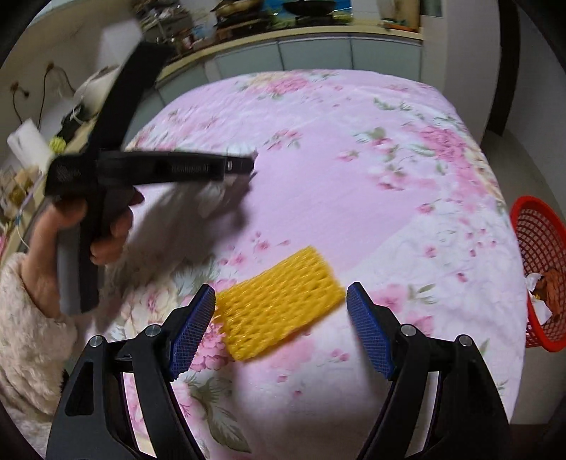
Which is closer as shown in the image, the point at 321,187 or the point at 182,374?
the point at 182,374

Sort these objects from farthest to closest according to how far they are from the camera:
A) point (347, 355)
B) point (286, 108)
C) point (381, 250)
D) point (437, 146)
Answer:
1. point (286, 108)
2. point (437, 146)
3. point (381, 250)
4. point (347, 355)

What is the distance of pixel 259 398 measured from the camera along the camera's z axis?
0.102 metres

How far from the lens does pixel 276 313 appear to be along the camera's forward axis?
0.118 m

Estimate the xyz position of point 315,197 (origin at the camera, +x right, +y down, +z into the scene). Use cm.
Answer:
(3.0, -3.0, 18.4)

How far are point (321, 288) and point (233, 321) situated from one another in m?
0.055

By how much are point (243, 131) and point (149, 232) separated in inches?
7.14

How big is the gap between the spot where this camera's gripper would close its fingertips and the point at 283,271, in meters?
0.013

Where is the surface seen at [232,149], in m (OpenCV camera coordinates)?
(-0.060, -0.103, 0.252)

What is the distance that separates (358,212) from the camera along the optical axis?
6.53 inches

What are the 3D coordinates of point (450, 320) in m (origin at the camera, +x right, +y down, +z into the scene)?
(0.110, 0.057, 0.101)

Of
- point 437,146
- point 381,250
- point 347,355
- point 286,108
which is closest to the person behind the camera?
point 347,355

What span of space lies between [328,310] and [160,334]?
97 mm

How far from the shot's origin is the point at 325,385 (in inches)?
3.98

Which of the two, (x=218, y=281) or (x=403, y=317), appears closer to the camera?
(x=403, y=317)

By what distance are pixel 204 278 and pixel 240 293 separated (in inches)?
1.76

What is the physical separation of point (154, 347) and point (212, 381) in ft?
0.235

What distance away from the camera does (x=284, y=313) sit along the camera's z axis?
11.7cm

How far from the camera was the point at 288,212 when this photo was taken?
0.181 meters

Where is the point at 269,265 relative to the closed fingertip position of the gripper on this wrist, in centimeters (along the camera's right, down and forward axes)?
(-1.0, -1.2, 2.6)

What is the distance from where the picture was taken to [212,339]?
0.129 metres

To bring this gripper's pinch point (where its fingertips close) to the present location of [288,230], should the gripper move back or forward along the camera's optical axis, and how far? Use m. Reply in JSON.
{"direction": "forward", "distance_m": 0.041}

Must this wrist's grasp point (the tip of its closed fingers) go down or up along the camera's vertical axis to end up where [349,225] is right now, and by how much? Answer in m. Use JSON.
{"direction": "up", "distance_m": 0.042}

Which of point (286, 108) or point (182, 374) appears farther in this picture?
point (286, 108)

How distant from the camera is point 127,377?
116mm

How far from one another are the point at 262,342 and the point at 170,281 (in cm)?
10.1

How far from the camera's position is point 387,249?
0.141 meters
